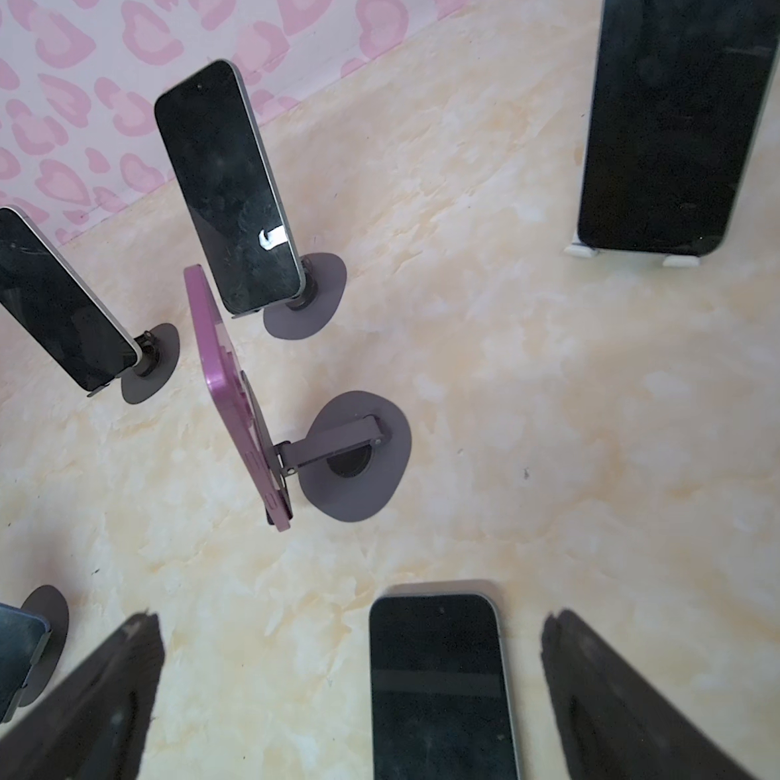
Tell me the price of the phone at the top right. Can't tell from the photo
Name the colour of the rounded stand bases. Dark grey
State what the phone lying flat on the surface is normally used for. Calls, messages and apps
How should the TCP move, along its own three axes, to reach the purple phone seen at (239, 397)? Travel 4.0 centimeters to the left, 0.6 centimeters up and 9.0 centimeters forward.
